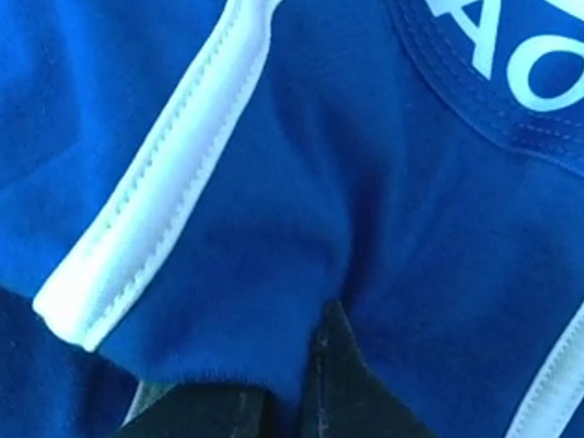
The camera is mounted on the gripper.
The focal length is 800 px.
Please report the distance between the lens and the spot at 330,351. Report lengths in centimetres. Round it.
Approx. 11 centimetres.

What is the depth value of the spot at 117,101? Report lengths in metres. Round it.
Approx. 0.11 metres.

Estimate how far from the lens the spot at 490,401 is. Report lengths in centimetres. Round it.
Approx. 14 centimetres.

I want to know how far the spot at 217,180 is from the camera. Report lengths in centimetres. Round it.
Approx. 11 centimetres.

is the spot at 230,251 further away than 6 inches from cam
Nope.

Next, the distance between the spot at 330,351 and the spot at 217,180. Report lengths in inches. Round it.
Approx. 1 inch.

